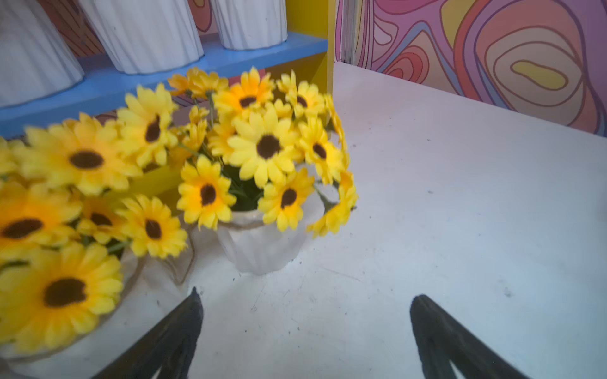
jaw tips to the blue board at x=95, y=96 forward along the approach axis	12.9 cm
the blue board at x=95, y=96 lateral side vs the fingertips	left
